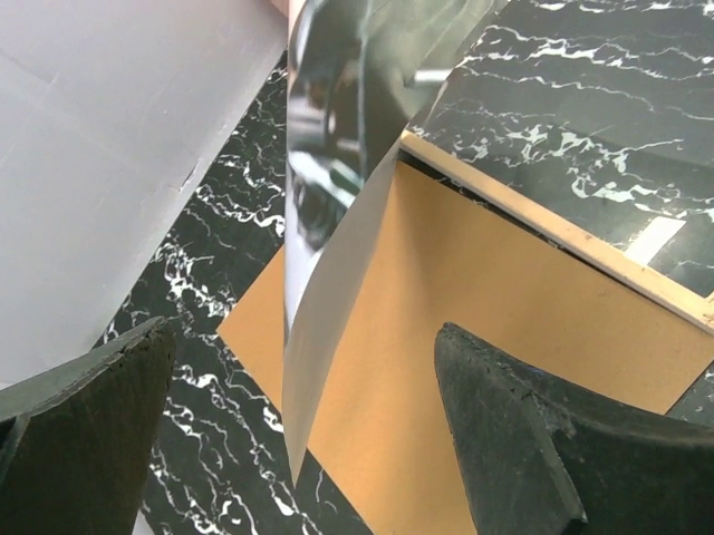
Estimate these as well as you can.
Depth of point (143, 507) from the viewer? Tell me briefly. Point (143, 507) sits 56.7 centimetres from the camera.
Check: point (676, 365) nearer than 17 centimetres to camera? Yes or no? no
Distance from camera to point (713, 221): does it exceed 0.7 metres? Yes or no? no
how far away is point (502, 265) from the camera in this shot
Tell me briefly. The range from the camera to point (502, 265) is 46.8 centimetres.
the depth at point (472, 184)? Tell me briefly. Point (472, 184) is at a depth of 50.0 centimetres.
